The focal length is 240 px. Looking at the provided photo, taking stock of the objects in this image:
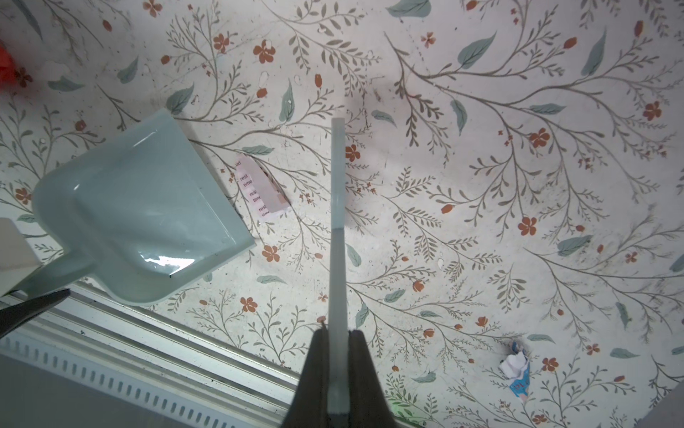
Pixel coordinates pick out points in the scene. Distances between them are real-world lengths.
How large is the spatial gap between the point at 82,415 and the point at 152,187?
319 millimetres

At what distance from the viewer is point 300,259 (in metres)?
0.243

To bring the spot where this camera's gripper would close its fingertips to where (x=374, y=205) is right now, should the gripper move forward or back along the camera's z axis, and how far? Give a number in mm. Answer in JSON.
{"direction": "forward", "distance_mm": 132}

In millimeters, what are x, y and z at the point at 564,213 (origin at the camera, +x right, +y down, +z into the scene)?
(211, 4, 223)

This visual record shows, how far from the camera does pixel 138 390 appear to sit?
29.1 cm

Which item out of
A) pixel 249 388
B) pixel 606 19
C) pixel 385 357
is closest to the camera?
pixel 606 19

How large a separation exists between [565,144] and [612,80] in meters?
0.054

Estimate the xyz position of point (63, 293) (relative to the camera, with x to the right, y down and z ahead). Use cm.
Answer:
(-22.6, 6.5, 19.6)

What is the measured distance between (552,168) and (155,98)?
35.4 centimetres

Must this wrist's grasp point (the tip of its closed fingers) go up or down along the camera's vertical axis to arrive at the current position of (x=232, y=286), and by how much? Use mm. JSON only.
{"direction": "down", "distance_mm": 27}

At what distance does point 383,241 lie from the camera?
23.5cm

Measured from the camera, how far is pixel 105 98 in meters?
0.209

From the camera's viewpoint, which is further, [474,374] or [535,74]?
[474,374]

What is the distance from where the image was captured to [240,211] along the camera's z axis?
0.760 feet

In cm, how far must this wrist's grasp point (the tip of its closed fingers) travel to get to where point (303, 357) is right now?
21.3

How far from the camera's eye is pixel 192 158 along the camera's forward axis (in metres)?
0.218

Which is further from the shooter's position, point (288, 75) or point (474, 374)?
point (474, 374)

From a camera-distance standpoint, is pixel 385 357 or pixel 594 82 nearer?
pixel 594 82

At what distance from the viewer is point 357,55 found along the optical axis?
0.195 meters

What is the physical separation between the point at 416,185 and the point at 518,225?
0.106m

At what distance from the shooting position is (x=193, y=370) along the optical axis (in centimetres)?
28.6

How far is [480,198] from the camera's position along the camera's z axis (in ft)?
0.728

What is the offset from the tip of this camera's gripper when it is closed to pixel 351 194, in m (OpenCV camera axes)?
(0.012, -0.062, 0.130)

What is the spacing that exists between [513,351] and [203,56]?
16.12 inches

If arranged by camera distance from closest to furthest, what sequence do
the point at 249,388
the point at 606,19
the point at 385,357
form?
1. the point at 606,19
2. the point at 385,357
3. the point at 249,388

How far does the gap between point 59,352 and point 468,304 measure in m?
0.467

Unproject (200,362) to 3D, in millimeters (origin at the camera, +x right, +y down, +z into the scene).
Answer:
(-163, 169, 279)
